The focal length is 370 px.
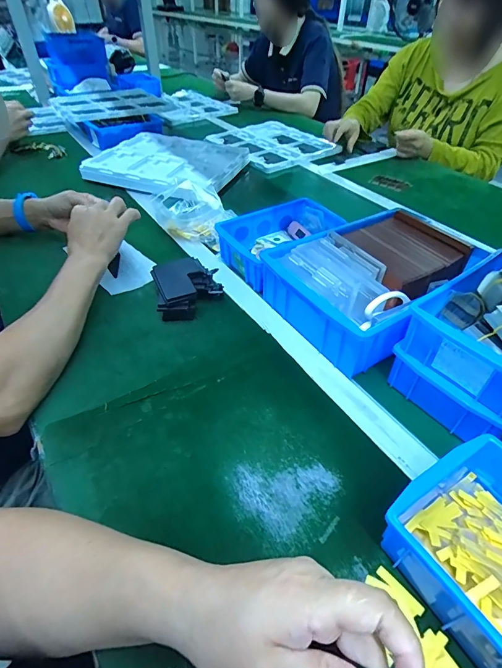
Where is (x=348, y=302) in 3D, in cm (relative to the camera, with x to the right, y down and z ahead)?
(12.8, -4.1, 48.3)

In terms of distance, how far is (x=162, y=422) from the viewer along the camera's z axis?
40.5 centimetres

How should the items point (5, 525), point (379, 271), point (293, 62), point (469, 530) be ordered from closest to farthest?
point (5, 525) → point (469, 530) → point (379, 271) → point (293, 62)

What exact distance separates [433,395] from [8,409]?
1.444 feet

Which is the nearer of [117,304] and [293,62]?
[117,304]

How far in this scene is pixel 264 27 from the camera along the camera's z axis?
1605 mm

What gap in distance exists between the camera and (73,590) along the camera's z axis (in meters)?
0.222

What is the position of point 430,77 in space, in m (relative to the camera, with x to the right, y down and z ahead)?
(0.561, -0.803, 1.152)

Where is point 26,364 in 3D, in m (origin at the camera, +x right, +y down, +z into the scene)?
(-0.228, 0.031, 0.375)

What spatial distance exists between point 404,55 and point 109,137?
0.978 m

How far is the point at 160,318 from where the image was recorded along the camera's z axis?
0.525 metres

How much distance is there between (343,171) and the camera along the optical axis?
1.007 metres

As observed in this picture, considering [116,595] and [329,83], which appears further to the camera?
[329,83]

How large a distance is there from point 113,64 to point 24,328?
6.229 feet

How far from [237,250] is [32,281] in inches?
12.91

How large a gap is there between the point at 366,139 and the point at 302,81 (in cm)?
51.2

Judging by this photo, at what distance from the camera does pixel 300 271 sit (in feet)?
1.649

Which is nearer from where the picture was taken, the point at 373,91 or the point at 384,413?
the point at 384,413

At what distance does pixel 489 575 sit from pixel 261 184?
4.286 feet

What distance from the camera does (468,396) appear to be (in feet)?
1.192

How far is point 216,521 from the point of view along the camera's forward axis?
0.331 metres

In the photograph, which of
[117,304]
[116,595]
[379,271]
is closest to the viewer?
[116,595]

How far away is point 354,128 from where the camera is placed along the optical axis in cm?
106.8
